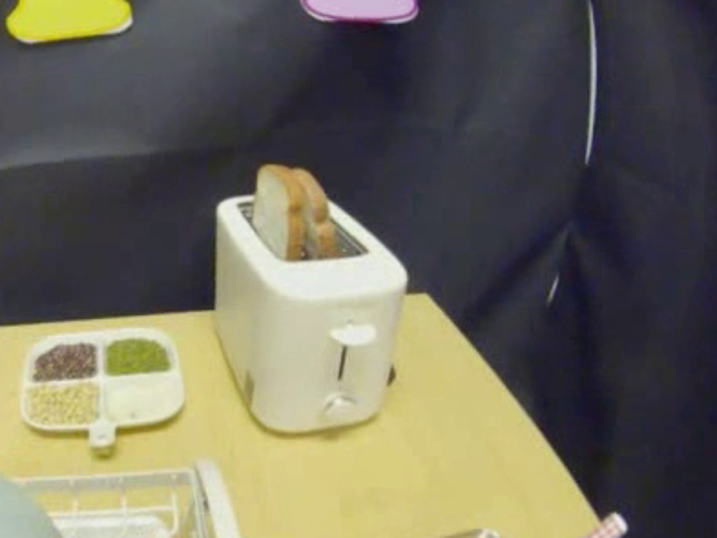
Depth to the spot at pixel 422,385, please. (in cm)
62.1 cm
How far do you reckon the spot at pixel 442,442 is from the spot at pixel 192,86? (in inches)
21.1 in
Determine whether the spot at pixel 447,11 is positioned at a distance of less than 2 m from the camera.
Yes
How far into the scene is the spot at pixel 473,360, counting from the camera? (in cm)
68.4 cm
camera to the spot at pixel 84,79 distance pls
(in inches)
24.4 in
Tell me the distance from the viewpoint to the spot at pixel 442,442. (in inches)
21.1 in
